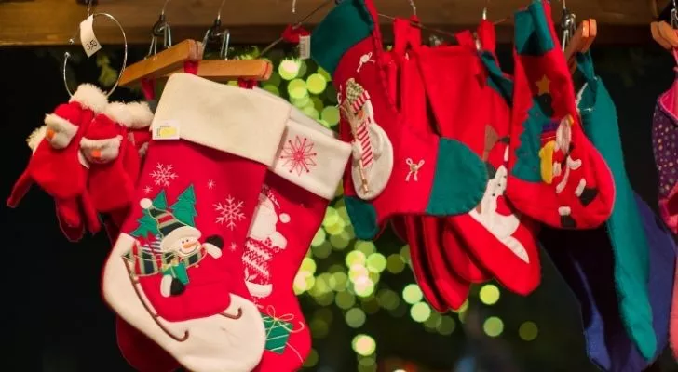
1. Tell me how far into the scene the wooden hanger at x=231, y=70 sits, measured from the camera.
1.57 metres
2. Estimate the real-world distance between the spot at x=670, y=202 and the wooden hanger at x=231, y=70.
0.66 metres
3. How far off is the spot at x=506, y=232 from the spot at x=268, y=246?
0.35 metres
